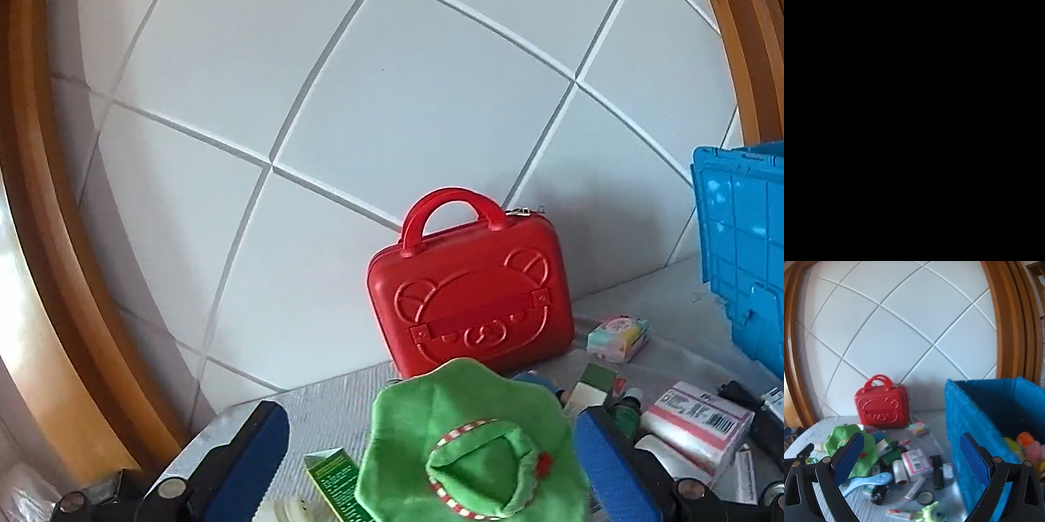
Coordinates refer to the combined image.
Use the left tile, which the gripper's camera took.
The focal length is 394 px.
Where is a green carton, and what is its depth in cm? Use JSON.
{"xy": [343, 500], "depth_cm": 36.8}
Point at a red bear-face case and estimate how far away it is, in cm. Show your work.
Position in the image: (470, 295)
Endpoints: (368, 297), (565, 267)
Apparent span = sqrt((565 - 368)**2 + (297 - 267)**2) = 199 px
Physical span ~ 28.8 cm
Depth = focal length * physical span / apparent span = 394 * 28.8 / 199 = 57.0 cm
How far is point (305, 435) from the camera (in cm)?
61.1
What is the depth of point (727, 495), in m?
0.280
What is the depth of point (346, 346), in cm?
76.0
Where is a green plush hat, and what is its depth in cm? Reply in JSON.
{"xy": [473, 474], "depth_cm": 29.9}
